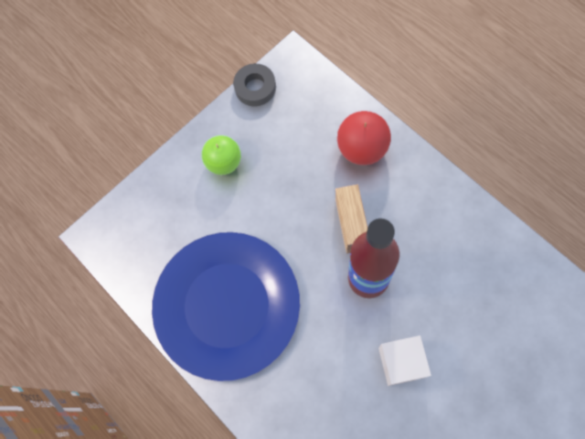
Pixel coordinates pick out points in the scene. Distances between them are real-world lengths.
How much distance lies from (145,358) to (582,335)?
3.718 feet

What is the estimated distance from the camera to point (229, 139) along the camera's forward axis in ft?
2.920

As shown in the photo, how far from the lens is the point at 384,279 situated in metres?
0.739

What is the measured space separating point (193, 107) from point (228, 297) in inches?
42.85

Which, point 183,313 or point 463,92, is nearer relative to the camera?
point 183,313

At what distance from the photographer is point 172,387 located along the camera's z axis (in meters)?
1.569

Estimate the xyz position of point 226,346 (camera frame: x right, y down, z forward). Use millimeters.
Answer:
(-93, 178, 837)

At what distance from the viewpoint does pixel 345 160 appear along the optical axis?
91.7 cm

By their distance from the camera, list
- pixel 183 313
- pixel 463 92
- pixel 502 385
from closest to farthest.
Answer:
pixel 502 385 → pixel 183 313 → pixel 463 92

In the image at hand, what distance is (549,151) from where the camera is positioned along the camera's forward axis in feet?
5.591

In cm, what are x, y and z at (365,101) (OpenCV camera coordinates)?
(11.6, -18.7, 94.6)

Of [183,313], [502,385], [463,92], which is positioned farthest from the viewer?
[463,92]

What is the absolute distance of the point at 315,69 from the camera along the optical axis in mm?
970

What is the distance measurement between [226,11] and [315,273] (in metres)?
1.322

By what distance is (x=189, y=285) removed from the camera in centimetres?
86.7

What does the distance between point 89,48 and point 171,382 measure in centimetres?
109.1

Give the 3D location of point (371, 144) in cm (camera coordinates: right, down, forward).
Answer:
(11.3, -10.6, 85.0)

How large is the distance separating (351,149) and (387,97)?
99.0 cm

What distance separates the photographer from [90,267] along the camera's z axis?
0.891m

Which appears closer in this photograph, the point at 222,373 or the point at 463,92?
the point at 222,373

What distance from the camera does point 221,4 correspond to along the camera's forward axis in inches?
76.19

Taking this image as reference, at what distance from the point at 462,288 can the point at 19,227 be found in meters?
1.372
